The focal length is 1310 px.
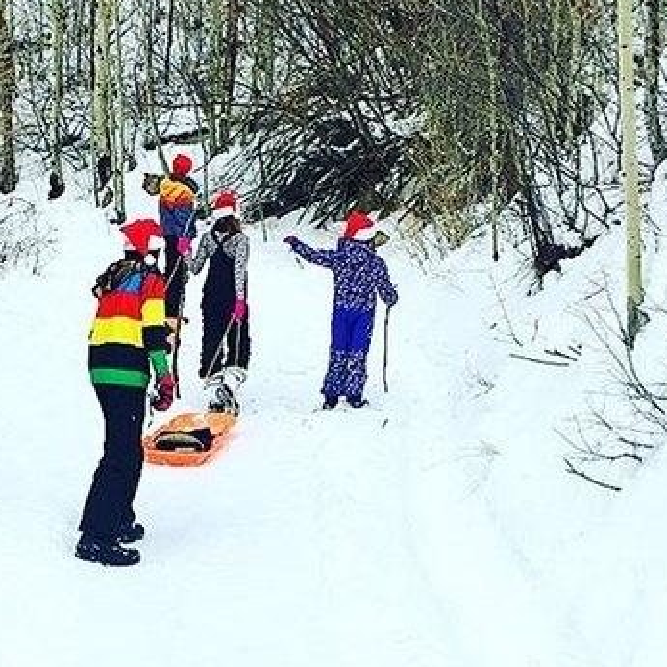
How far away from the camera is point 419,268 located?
19999 millimetres

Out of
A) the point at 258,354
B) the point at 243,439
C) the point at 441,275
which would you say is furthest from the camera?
the point at 441,275

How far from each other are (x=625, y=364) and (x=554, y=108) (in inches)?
319

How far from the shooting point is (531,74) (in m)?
15.9

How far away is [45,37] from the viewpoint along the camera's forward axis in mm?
32087

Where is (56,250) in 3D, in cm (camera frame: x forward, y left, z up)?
(2334, 500, 149)

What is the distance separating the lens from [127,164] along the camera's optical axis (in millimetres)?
32071

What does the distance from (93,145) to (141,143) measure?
15.5 ft

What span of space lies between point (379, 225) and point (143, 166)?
10244 mm

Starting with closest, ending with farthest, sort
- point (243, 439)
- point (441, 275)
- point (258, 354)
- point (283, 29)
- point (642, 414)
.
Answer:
point (642, 414) → point (243, 439) → point (258, 354) → point (441, 275) → point (283, 29)

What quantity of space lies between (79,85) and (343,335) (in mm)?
24138

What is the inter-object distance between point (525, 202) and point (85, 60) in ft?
69.2

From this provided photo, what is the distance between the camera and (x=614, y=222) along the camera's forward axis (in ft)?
48.7

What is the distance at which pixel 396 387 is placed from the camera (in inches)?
506

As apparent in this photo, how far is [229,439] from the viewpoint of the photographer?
10501 mm

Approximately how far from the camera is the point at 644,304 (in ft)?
33.7

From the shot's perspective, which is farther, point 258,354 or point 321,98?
point 321,98

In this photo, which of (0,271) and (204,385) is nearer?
(204,385)

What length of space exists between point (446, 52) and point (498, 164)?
256cm

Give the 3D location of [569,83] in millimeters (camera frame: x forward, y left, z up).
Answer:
(16834, -3008, 3191)

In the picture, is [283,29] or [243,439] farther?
[283,29]

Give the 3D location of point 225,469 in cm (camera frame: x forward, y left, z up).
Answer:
(962, 80, -100)

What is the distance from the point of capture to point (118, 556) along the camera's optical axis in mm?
7165
